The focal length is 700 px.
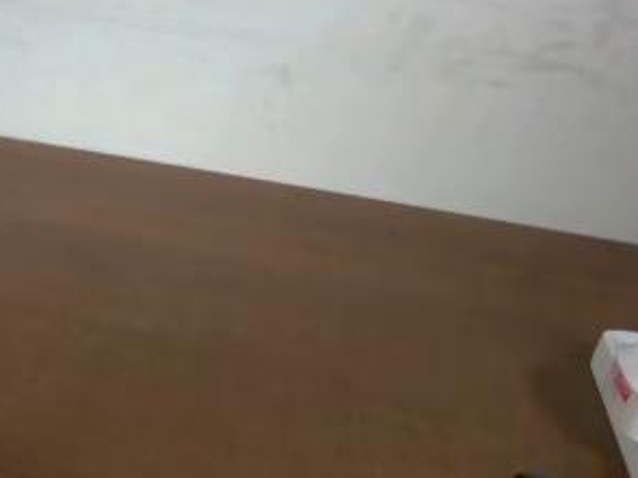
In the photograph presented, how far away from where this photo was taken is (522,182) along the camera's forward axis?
625mm

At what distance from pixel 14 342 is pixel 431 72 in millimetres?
385

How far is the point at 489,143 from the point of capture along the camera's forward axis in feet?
2.003

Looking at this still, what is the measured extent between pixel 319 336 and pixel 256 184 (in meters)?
0.226

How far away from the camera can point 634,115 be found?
0.593 m

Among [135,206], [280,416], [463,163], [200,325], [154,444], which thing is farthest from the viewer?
[463,163]

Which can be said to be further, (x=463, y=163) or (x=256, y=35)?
(x=463, y=163)

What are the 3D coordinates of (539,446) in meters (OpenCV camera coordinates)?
(0.110, 0.107, 0.390)

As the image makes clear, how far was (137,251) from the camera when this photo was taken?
493 millimetres

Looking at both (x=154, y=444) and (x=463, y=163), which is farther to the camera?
(x=463, y=163)

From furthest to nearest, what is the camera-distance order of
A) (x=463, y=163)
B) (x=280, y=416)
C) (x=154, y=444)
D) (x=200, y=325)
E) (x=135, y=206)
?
(x=463, y=163) > (x=135, y=206) > (x=200, y=325) > (x=280, y=416) > (x=154, y=444)

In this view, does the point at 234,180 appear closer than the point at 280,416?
No

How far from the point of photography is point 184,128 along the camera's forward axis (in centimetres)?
62.4

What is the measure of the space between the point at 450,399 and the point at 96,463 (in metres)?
0.200

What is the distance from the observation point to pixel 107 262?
473 millimetres

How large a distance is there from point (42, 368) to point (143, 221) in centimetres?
19.1

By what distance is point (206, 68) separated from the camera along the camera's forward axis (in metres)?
0.597

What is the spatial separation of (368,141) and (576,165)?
0.163 metres

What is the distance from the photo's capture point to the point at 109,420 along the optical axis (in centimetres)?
34.1

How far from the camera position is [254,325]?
439mm

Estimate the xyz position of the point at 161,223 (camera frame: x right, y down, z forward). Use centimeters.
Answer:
(-12.4, -1.2, 54.0)

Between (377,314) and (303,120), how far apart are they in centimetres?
21.0

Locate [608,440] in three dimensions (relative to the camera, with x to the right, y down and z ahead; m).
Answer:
(0.149, 0.106, 0.407)
